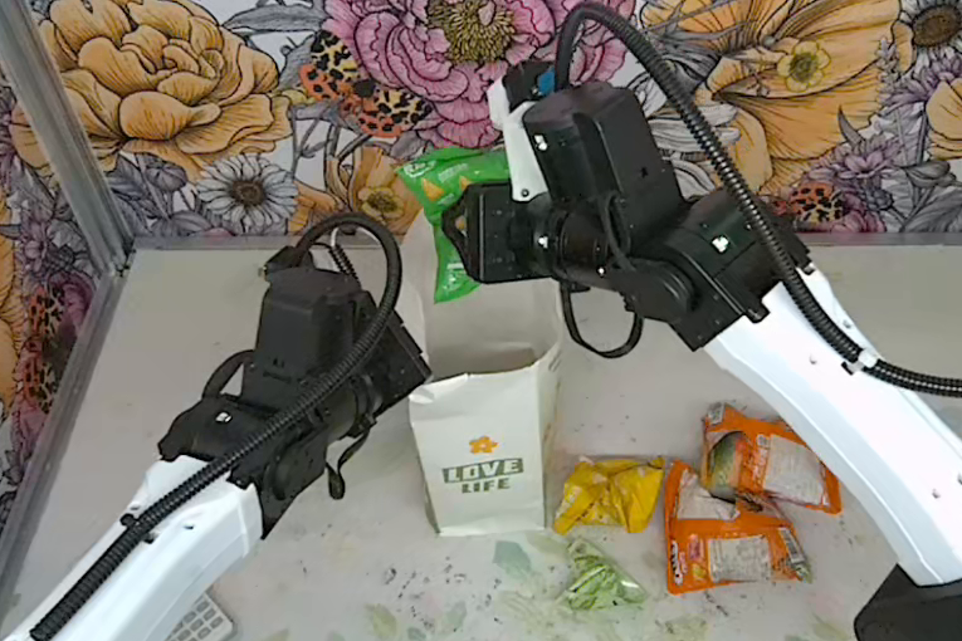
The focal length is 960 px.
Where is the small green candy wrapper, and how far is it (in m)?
(592, 581), 0.893 m
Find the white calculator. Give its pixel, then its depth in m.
(208, 625), 0.896 m
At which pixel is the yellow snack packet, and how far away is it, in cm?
(597, 493), 89.5 cm
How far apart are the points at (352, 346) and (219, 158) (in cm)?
63.8
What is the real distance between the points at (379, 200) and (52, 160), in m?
0.38
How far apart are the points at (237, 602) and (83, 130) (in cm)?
59.8
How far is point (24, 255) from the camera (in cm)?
107.1
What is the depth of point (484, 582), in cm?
93.8
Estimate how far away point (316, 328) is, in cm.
60.9
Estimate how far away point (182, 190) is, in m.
1.22
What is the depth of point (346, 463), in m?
0.72
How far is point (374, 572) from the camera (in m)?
0.95
